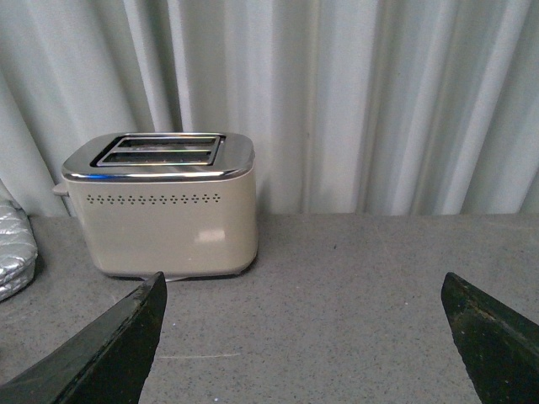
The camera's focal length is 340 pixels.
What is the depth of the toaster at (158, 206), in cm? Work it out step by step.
Actual size ≈ 23.8 cm
Edges: (75, 207), (255, 205)
Size in the image = √((255 − 75)² + (207 − 205)²) = 180 px
Distance = focal length × actual size ÷ size in the image = 340 × 23.8 ÷ 180 = 45.0 cm
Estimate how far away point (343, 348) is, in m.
0.403
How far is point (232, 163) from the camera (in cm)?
43.3
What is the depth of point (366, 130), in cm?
58.8
